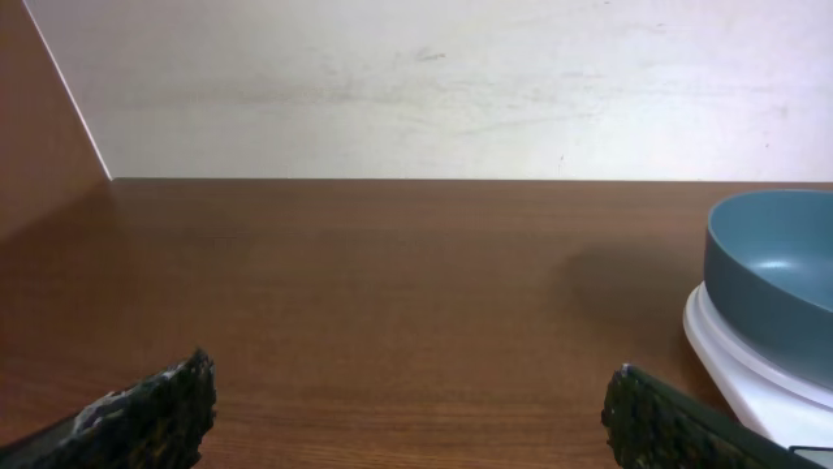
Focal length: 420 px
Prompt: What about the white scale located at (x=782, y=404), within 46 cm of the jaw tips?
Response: yes

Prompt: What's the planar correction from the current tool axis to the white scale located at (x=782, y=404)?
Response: right by 22.1 cm, down by 13.1 cm

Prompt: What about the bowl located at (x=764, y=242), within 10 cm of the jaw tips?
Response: no

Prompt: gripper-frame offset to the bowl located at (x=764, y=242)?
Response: right by 27.4 cm, down by 7.9 cm, forward by 22.4 cm

